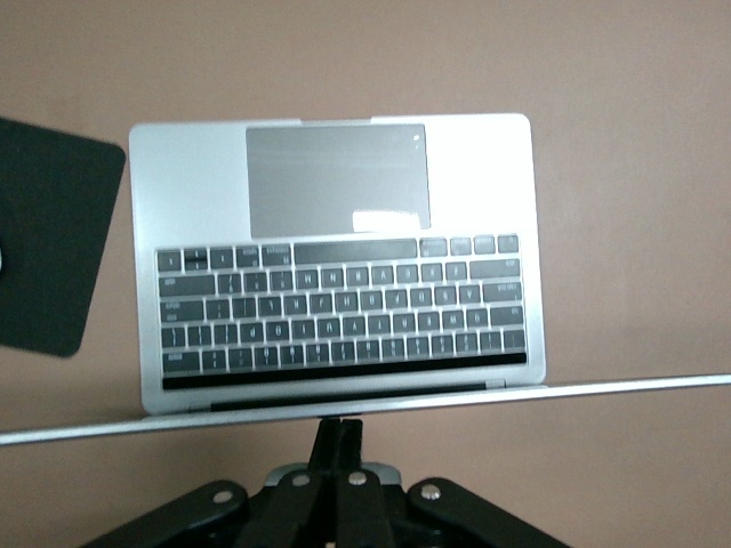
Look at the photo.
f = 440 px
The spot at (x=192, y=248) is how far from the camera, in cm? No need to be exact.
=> ~32 cm
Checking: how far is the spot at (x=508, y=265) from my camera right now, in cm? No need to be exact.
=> ~34 cm
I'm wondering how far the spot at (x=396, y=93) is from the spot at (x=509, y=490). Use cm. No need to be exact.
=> ~32 cm
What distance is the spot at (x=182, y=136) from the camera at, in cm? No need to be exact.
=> ~33 cm
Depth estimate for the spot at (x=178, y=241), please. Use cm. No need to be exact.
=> ~32 cm
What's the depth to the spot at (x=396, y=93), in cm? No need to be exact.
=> ~34 cm
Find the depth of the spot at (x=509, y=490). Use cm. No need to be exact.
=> ~34 cm
